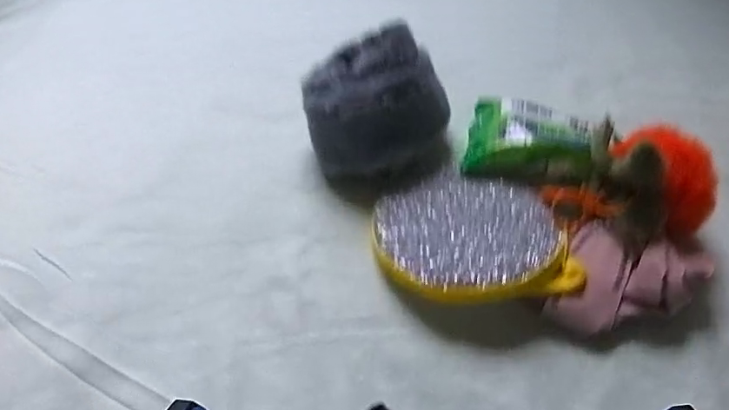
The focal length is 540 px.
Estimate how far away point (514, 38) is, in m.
0.423
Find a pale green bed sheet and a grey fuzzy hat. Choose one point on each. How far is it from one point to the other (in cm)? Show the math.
Pale green bed sheet: pixel (1, 247), depth ≈ 25.7 cm
Grey fuzzy hat: pixel (372, 113), depth ≈ 28.2 cm
Gap across the image ≈ 25.0 cm
Depth gap = 28.2 - 25.7 = 2.5 cm
Distance = √(gap across the image² + depth gap²) = √(25.0² + 2.5²) = 25.1 cm
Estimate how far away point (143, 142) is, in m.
0.318
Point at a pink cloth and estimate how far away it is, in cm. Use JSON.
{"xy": [626, 282], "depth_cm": 27.3}
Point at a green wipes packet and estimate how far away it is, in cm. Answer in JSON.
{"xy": [522, 135], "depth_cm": 30.3}
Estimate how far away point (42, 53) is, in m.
0.371
